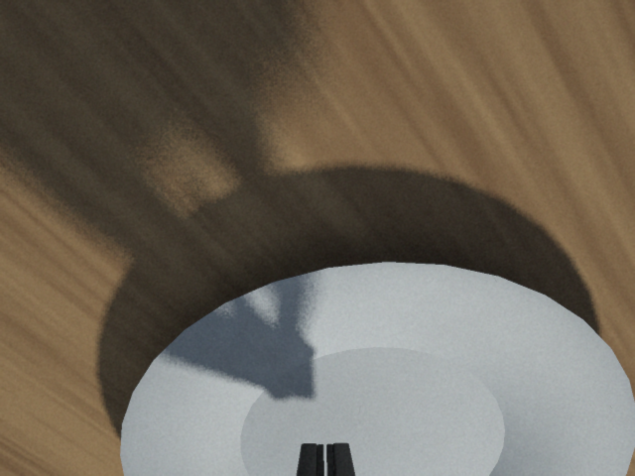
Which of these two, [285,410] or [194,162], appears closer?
[194,162]

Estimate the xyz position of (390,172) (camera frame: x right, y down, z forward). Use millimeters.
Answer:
(17, -16, 105)

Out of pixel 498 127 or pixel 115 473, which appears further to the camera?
pixel 115 473

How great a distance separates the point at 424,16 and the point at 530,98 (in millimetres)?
30

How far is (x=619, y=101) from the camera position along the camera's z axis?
0.098 metres

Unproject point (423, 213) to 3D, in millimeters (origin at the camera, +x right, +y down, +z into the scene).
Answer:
(26, -6, 110)

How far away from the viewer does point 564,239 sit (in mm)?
113

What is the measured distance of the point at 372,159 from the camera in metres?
0.104

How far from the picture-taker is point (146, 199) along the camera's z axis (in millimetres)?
108

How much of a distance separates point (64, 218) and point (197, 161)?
0.122 feet

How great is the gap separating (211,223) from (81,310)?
4.6 centimetres

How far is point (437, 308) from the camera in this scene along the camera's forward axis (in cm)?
10.8

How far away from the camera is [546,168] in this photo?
0.105m

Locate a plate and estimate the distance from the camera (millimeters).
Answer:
[385, 382], 130 millimeters

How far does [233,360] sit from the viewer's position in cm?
11.6

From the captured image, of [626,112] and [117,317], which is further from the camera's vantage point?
[117,317]

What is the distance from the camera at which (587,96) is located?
9.8cm

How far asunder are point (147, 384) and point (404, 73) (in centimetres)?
9.8
